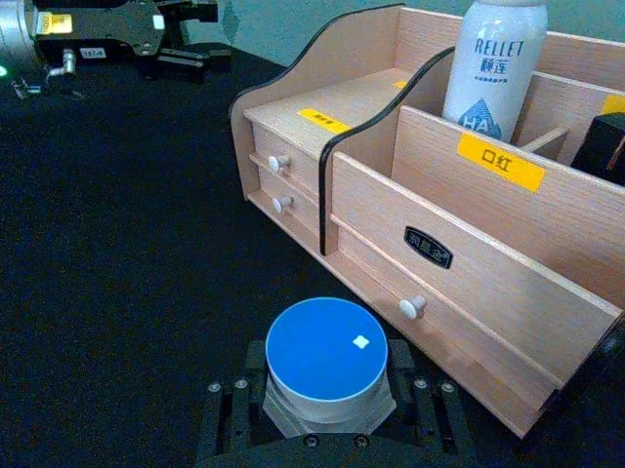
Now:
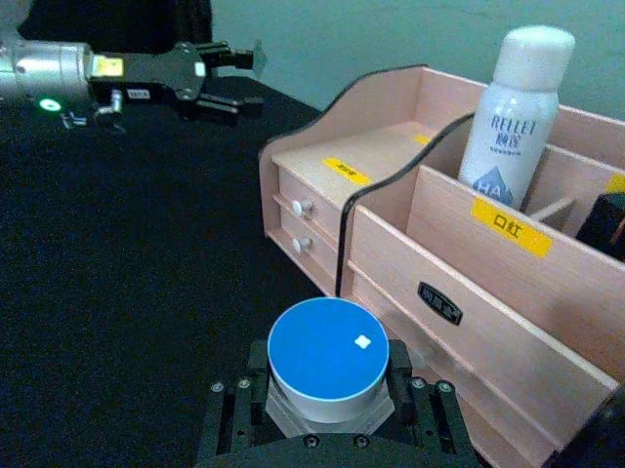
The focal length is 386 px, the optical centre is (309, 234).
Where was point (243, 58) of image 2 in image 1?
[205, 8]
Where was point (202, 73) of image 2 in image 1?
[161, 26]
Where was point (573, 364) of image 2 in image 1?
[574, 294]
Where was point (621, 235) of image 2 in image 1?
[620, 157]
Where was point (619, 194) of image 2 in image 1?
[616, 114]
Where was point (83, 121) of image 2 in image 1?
[37, 89]
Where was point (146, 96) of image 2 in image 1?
[102, 54]
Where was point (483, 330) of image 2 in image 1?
[476, 270]
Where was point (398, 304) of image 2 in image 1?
[386, 254]
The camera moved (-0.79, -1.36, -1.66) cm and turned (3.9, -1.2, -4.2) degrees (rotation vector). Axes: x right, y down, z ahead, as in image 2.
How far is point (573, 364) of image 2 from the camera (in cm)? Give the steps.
Match in image 1: (574, 294)
Lens distortion: small
With the camera's turn undone = (574, 294) rotated by (-3.9, 1.2, 4.2) degrees = (584, 343)
Shift in y = 343 − 364 = -21 px
Pixels from centre = 343 − 234 = 109 px
Depth = (focal length × move down − pixels from centre × move ahead) / shift = (386 × (-1.36) − 109 × (-1.66)) / (-21) = (-524.96 − (-180.94)) / (-21) = -344.02 / (-21) = 16.4 cm
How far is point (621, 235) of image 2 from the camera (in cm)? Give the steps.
Match in image 1: (620, 157)
Lens distortion: small
With the camera's turn undone = (620, 157) rotated by (-3.9, 1.2, 4.2) degrees = (634, 206)
Shift in y = 206 − 235 = -29 px
Pixels from centre = 206 − 234 = -28 px
Depth = (focal length × move down − pixels from centre × move ahead) / shift = (386 × (-1.36) − (-28) × (-1.66)) / (-29) = (-524.96 − 46.48) / (-29) = -571.44 / (-29) = 19.7 cm
